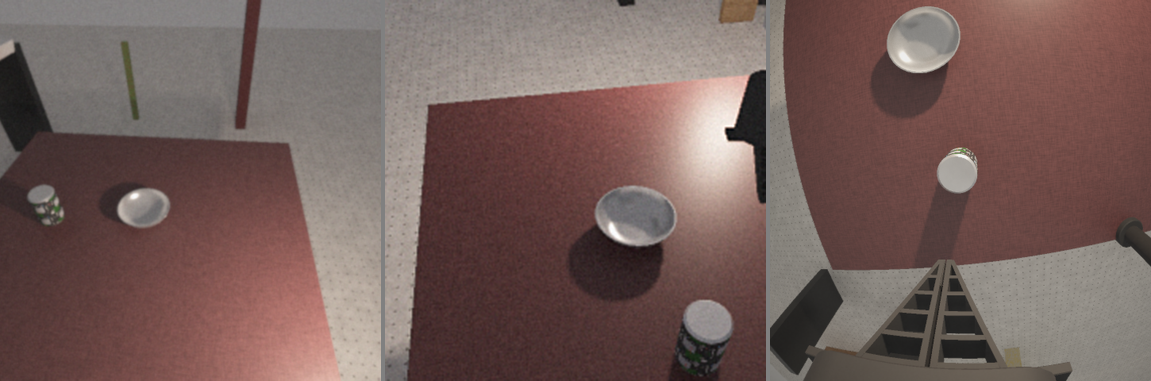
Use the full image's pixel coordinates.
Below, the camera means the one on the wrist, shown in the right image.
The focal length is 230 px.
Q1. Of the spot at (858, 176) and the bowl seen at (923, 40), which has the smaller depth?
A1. The bowl seen at (923, 40)

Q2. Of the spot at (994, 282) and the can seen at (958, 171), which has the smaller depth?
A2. The can seen at (958, 171)

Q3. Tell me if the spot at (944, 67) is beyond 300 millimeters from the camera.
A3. Yes

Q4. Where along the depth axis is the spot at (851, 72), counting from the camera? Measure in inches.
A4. Approximately 18.8 inches

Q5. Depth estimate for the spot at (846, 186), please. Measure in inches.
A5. Approximately 22.2 inches

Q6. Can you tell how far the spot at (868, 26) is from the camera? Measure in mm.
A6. Approximately 442 millimeters

